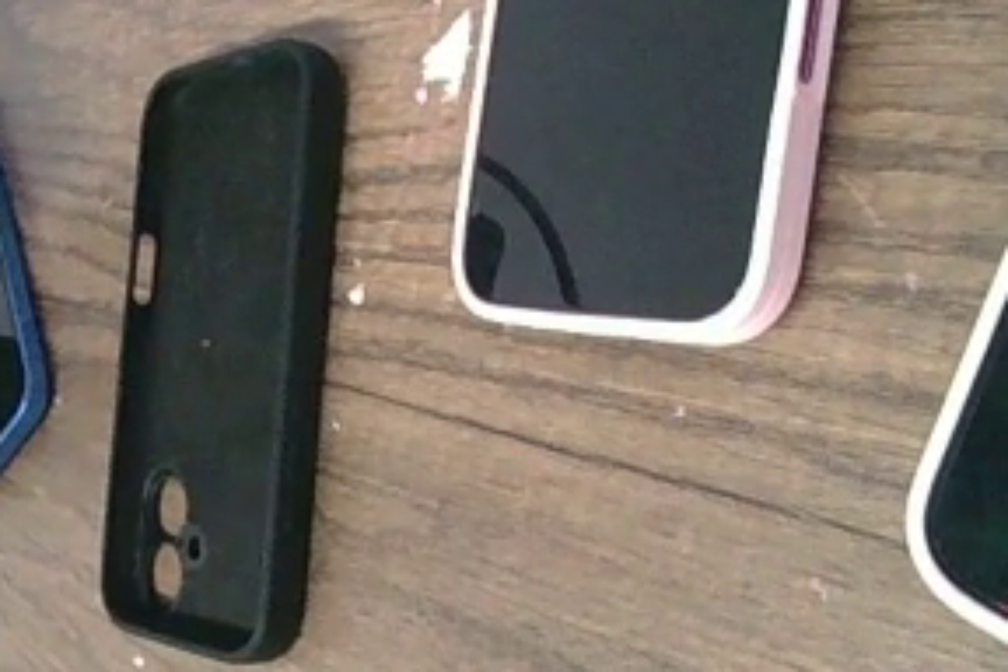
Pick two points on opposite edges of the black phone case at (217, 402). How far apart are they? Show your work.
Real size: about 15.4 cm
Edge pixels: (197, 654), (247, 50)
Size in pixels = sqrt((247 - 197)^2 + (654 - 50)^2) = 606 px
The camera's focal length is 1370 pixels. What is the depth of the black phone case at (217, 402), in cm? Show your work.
Depth = focal length * real size / size in pixels = 1370 * 15.4 / 606 = 34.8 cm
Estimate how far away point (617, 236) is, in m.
0.245
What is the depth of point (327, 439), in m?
0.323
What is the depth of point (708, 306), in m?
0.228
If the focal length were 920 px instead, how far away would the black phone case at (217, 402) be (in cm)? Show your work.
Depth = focal length * real size / size in pixels = 920 * 15.4 / 606 = 23.4 cm
